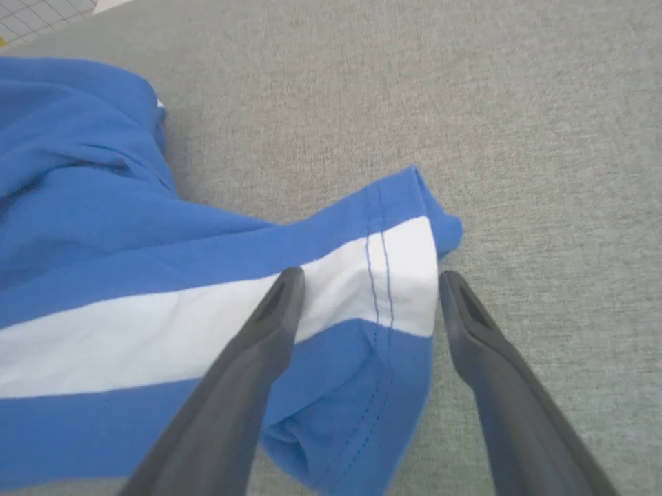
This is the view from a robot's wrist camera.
depth of the garment near (89, 262) (cm):
13
depth to the surface at (518, 189) (cm):
13
closer to viewer the surface at (4, 87) vs the surface at (229, 64):
surface at (4, 87)
